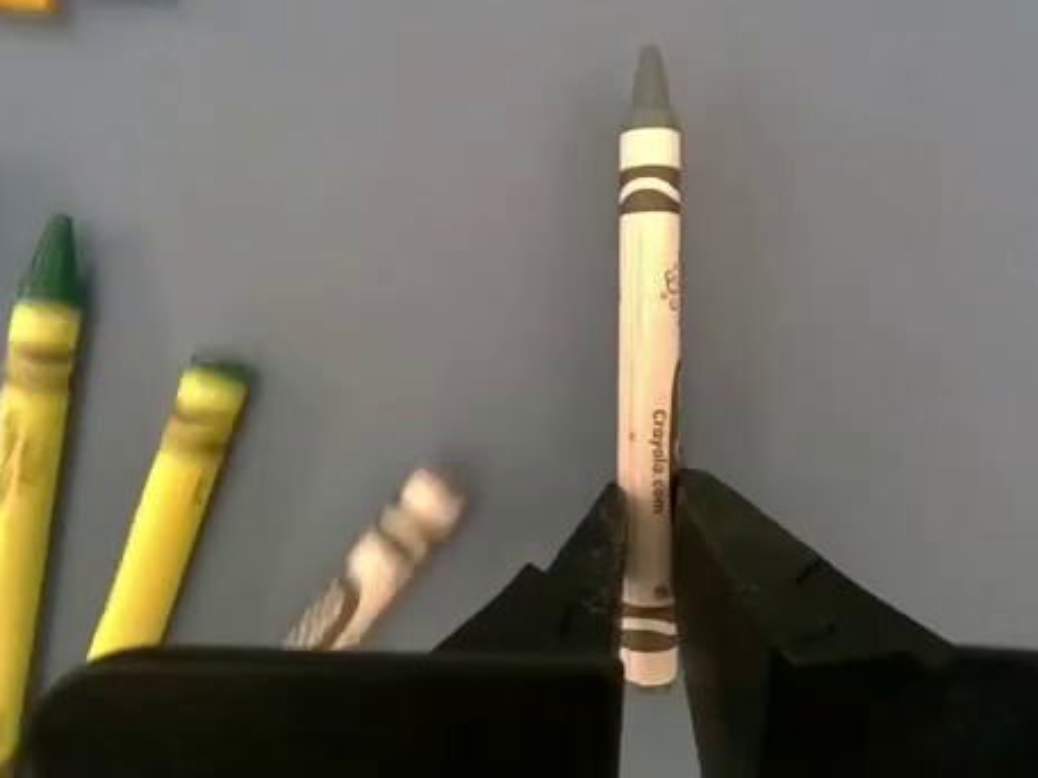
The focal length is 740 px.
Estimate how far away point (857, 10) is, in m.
0.111
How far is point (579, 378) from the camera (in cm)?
11.0
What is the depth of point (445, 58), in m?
0.111
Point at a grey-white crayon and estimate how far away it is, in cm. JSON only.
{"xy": [649, 301], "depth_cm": 10.0}
